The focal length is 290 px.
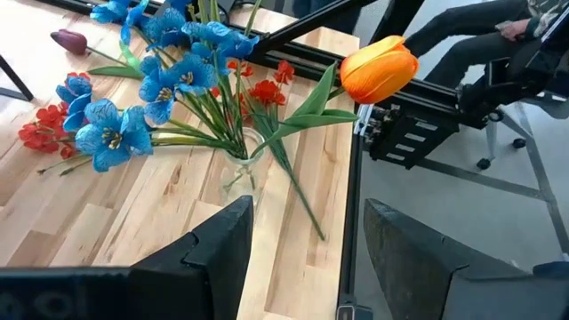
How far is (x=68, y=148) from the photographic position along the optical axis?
0.406 meters

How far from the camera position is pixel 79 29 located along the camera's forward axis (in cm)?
52.6

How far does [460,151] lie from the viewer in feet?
5.799

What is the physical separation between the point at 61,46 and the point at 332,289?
1.926ft

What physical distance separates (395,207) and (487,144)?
91.0cm

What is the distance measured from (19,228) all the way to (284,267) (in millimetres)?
336

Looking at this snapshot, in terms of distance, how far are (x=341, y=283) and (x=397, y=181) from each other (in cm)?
127.2

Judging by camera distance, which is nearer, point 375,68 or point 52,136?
point 375,68

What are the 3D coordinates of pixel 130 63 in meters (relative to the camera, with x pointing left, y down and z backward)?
(0.271, -0.171, -0.495)

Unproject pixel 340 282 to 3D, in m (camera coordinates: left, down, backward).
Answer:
(-0.075, 0.166, -0.397)

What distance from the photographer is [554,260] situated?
58.52 inches

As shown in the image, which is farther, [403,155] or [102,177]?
[403,155]

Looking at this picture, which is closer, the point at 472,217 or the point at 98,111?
the point at 98,111

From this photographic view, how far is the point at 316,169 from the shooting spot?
47.9 centimetres

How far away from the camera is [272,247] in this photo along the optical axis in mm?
401

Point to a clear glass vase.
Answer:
(237, 169)

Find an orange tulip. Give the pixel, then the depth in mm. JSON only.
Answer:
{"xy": [378, 72], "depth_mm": 169}

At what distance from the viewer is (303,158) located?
48.4 centimetres

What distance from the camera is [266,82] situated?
501mm
